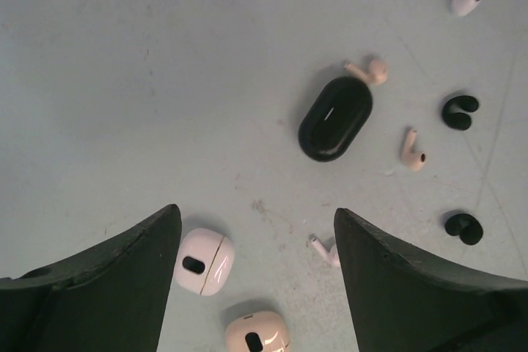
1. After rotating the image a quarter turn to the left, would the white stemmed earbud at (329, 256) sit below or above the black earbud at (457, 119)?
below
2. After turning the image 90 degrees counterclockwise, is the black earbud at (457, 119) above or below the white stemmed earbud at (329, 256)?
above
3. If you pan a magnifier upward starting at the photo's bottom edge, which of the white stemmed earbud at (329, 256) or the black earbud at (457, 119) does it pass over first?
the white stemmed earbud
